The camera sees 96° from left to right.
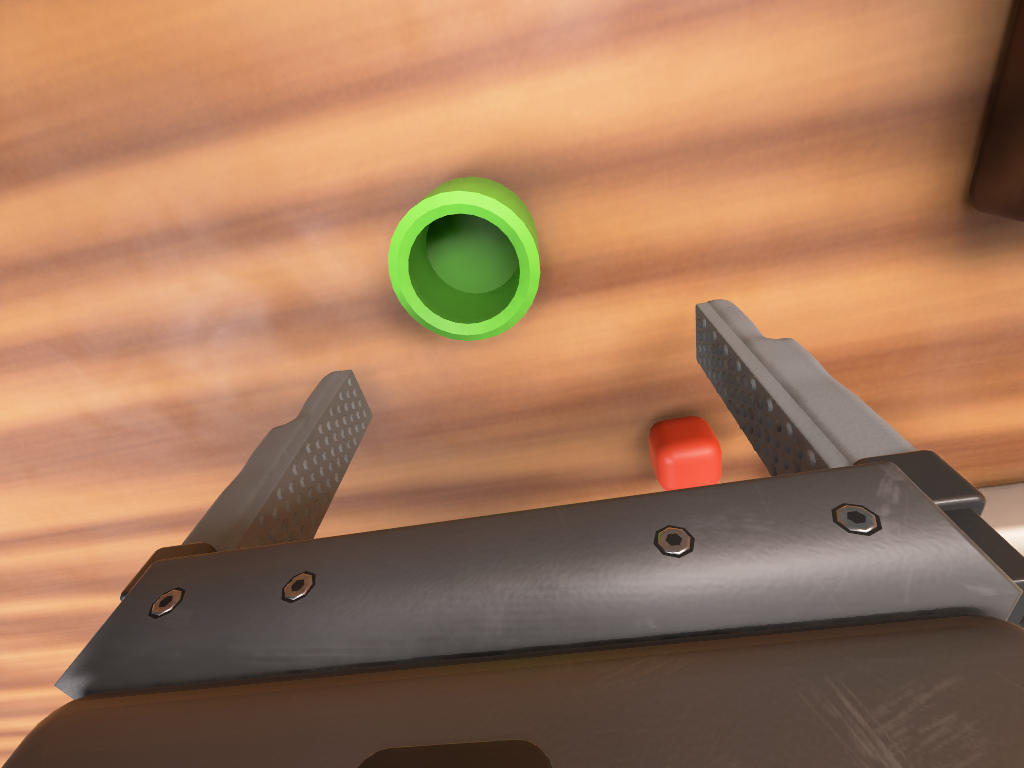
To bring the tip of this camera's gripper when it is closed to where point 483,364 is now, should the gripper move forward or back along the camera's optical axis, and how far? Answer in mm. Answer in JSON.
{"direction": "forward", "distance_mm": 38}

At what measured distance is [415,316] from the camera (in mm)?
147

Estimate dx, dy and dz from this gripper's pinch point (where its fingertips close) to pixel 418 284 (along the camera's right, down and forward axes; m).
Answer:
(-0.033, -0.025, -0.004)

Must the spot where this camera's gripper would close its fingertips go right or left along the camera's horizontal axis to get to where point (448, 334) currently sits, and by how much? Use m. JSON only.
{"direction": "left", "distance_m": 0.023}

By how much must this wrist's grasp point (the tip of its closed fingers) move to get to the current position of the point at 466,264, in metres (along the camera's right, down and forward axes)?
(-0.019, -0.037, 0.015)

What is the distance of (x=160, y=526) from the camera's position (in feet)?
0.812

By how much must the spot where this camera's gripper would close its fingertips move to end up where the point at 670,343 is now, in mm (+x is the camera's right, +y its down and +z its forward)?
(60, -9, 31)

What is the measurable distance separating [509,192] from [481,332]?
4.7 cm

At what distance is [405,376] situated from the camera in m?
0.195

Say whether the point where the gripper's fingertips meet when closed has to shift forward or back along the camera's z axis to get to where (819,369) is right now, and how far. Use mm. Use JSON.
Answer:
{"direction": "back", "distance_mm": 53}

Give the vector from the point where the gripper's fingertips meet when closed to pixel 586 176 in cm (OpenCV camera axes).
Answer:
(2.2, -6.2, 0.1)

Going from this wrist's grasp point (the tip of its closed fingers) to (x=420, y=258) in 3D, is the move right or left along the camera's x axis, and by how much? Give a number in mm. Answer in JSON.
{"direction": "left", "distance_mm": 34}

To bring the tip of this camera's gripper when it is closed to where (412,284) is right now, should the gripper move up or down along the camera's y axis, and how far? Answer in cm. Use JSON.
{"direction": "up", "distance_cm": 2.4}

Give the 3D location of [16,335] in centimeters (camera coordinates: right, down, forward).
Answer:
(-20.4, -2.0, 19.1)

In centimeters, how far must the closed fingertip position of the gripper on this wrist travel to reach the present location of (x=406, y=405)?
7.2

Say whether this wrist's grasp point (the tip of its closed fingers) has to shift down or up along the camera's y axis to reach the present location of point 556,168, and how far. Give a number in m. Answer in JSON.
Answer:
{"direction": "up", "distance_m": 0.064}

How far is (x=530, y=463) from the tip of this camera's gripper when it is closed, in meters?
0.078

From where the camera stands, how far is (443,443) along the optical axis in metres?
0.213

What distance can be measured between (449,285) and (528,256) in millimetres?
46

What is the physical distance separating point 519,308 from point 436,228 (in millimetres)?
46
